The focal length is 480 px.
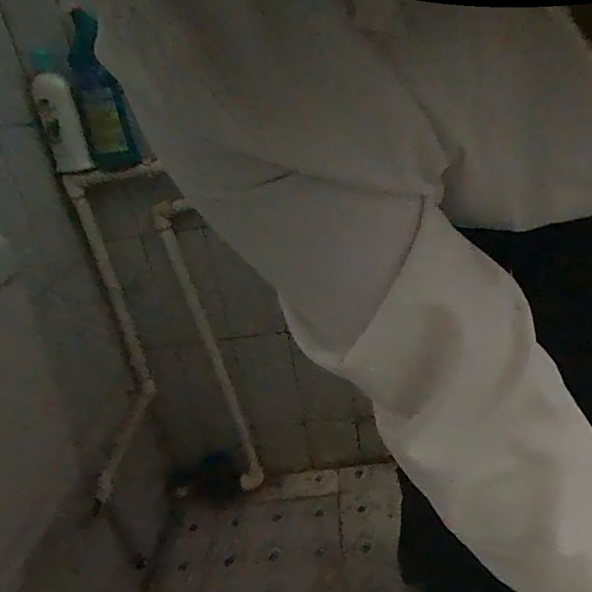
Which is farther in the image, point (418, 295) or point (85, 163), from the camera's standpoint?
point (85, 163)

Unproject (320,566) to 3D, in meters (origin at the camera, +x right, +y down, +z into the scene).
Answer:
(0.050, 0.558, 0.972)

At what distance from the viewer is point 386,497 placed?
1.041 m

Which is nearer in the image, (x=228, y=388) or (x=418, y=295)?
(x=418, y=295)

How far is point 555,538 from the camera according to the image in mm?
255

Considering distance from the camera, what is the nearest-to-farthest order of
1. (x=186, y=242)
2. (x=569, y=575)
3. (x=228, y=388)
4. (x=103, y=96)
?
1. (x=569, y=575)
2. (x=103, y=96)
3. (x=186, y=242)
4. (x=228, y=388)

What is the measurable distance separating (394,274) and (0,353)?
523 millimetres

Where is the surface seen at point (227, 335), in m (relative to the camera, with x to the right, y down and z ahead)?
(-0.151, 0.088, 1.058)

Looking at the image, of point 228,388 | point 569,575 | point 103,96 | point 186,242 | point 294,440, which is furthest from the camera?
point 294,440

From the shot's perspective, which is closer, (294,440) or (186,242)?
(186,242)

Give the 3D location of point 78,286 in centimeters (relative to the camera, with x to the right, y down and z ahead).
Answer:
(-37.4, -1.5, 83.4)

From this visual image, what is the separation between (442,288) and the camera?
229 mm

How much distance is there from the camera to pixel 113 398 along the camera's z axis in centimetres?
91.7

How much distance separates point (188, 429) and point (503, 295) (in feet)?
3.382

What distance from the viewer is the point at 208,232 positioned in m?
0.997

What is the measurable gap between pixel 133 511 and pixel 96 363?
14.27 inches

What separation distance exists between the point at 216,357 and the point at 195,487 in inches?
14.73

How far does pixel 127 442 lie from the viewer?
94.6 cm

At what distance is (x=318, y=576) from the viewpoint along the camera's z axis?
95.3cm

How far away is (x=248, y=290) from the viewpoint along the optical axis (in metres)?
1.088

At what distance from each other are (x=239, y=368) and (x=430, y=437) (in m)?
0.854

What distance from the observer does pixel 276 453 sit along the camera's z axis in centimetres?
118.8

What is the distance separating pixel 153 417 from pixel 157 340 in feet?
0.584
